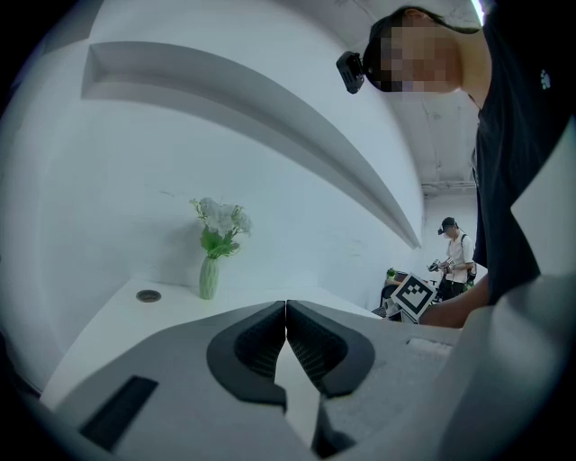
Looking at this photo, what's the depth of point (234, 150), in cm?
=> 44.4 centimeters
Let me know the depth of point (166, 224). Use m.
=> 0.341 meters
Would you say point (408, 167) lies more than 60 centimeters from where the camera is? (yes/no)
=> yes
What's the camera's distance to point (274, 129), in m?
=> 0.524 meters
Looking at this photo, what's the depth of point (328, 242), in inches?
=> 29.3 inches
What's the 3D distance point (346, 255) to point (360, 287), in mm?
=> 436 millimeters
